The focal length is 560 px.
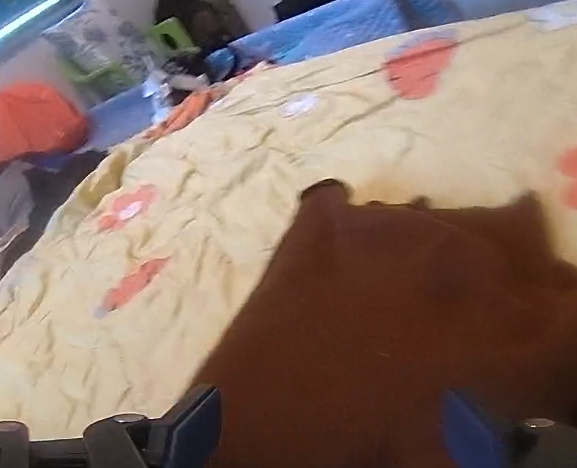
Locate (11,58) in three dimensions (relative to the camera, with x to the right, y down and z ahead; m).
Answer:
(-1.292, -0.822, 2.293)

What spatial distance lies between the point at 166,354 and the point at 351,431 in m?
0.23

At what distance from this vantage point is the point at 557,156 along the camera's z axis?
1.171 feet

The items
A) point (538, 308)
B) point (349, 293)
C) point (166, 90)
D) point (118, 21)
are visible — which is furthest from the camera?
point (118, 21)

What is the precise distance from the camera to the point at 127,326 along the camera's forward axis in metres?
0.48

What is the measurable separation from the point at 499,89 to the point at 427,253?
9.80 inches

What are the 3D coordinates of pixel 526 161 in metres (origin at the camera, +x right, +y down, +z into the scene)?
(0.168, -0.053, 0.371)

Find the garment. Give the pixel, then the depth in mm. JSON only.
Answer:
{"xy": [417, 326], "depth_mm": 259}

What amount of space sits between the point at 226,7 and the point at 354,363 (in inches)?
116.38

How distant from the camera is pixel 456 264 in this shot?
28.4 centimetres

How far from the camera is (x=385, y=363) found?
244 millimetres

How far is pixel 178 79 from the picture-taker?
1.06 metres

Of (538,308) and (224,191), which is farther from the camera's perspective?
(224,191)

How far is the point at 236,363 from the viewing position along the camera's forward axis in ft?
0.97

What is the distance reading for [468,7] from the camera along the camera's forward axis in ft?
5.69

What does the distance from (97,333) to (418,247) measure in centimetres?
32.4

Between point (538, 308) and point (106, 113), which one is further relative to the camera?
point (106, 113)

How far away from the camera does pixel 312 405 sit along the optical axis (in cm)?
24.3
